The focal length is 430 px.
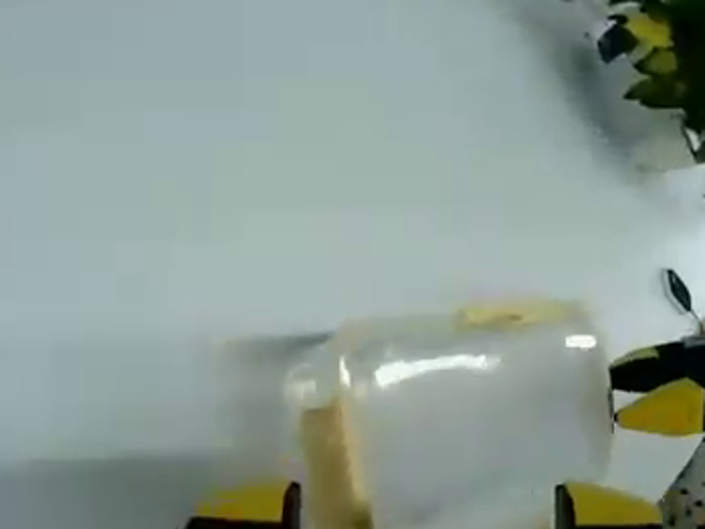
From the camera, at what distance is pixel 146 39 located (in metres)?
0.190

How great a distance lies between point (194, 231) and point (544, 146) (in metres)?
0.346

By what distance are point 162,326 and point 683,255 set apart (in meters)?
0.847

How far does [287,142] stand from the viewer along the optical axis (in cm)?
22.4

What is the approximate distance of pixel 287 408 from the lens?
0.608 feet

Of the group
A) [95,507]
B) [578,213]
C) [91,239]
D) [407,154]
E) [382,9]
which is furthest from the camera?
[578,213]

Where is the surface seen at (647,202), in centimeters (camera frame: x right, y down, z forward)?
(46.5, -10.8, 56.0)

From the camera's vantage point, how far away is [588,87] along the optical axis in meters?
0.537

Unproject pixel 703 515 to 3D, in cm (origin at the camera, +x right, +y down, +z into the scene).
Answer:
(237.8, 177.2, 181.5)

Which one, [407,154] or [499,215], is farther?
[499,215]

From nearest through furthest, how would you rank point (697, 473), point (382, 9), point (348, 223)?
point (348, 223) → point (382, 9) → point (697, 473)

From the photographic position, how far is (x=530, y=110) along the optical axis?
39.2 cm

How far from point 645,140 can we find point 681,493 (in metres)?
2.840

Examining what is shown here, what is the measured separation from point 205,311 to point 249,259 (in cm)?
3.3

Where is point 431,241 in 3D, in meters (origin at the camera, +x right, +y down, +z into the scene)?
(0.049, -0.015, 0.262)

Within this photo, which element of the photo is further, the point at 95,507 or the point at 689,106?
the point at 689,106

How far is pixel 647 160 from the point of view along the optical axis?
18.88 inches

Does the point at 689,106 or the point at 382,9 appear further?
the point at 689,106

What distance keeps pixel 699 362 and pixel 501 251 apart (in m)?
0.164

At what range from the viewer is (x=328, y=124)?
0.241 m

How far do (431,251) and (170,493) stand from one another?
0.197m

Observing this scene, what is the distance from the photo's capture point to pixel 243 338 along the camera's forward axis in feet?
0.605

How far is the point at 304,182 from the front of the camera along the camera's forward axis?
0.223 meters
